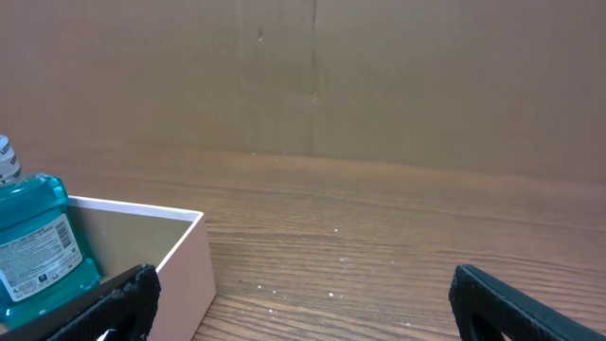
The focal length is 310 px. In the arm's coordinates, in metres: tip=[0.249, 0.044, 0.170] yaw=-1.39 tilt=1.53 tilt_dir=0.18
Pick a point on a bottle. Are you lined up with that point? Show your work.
Bottle: pixel (49, 274)
Going straight down, the gripper lands: below the image
Error right in the image: about -0.222 m
Error up in the image: about 0.131 m
Image right, in the arm's axes = (cos(yaw), sin(yaw)) = (cos(-1.39), sin(-1.39)) = (0.180, -0.984)
Image up, in the arm's axes = (-sin(yaw), cos(yaw)) = (0.984, 0.180)
Move = error right * image right + error up * image up = -0.222 * (0.180, -0.984) + 0.131 * (0.984, 0.180) = (0.089, 0.242) m
Target = tip + move = (0.249, 0.044) + (0.089, 0.242) = (0.338, 0.286) m
Length of the move = sqrt(0.089^2 + 0.242^2) = 0.258 m
Lined up (within 0.02 m)? 0.258 >= 0.02, so no
